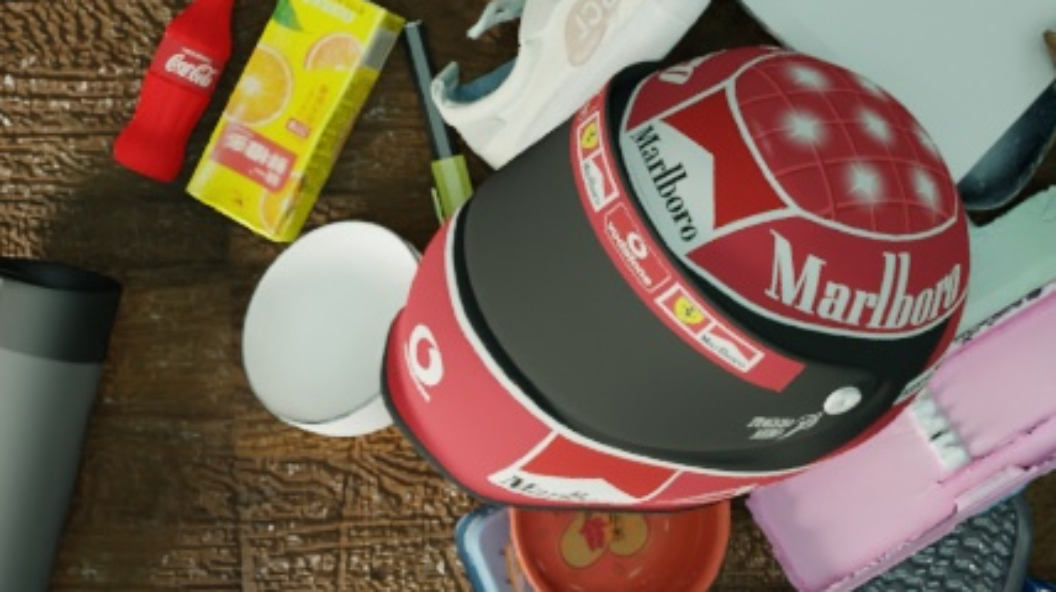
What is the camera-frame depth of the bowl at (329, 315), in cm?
119.3
